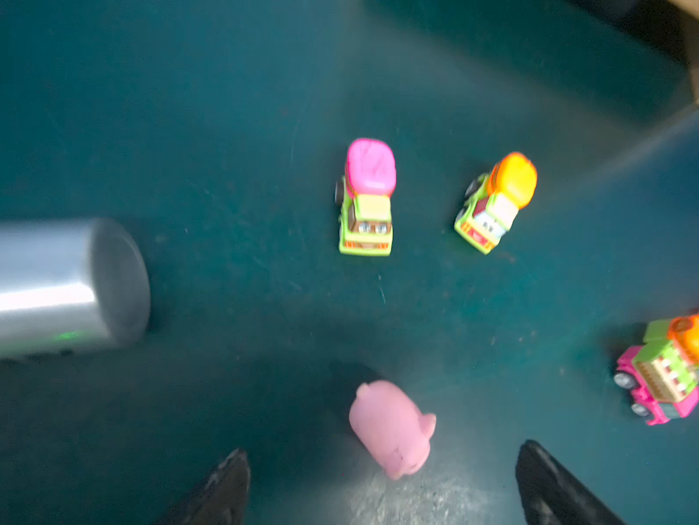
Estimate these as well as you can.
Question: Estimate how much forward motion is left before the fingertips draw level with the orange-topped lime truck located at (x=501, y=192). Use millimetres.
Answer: Approximately 116 mm

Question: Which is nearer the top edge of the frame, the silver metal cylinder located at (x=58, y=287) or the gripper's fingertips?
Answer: The silver metal cylinder located at (x=58, y=287)

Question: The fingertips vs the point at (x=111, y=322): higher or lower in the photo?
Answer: Lower

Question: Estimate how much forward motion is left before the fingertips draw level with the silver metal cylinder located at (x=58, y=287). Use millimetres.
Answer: Approximately 25 mm

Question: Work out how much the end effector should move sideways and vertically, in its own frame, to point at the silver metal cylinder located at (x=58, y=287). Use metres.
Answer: Left 0.102 m; up 0.047 m

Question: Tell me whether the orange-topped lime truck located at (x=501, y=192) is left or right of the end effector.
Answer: Right

